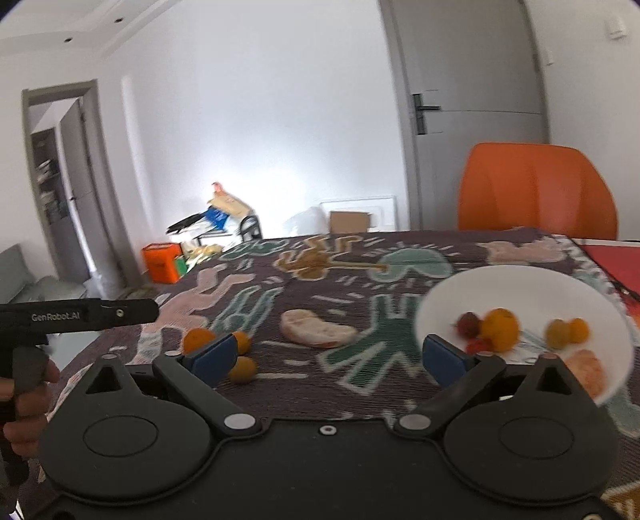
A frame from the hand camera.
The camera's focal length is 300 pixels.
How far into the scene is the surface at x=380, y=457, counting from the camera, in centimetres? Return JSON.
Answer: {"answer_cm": 4.7}
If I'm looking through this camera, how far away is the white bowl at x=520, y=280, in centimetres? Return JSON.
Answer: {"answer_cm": 27.2}
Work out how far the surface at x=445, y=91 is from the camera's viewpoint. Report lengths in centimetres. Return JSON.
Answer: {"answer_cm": 132.8}
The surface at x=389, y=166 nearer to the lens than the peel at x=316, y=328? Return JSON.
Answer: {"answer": false}
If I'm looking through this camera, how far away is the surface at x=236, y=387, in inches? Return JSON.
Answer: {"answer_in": 9.7}
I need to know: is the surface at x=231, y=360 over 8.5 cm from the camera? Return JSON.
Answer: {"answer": true}
